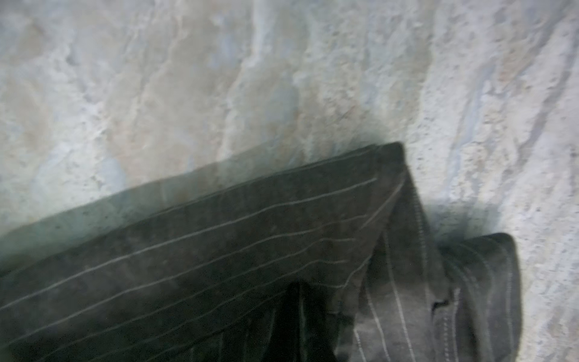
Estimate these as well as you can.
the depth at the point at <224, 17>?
0.070 m
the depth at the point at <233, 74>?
0.075 m
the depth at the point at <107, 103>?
0.076 m
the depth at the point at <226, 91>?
0.076 m
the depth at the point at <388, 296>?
0.083 m
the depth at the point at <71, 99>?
0.075 m
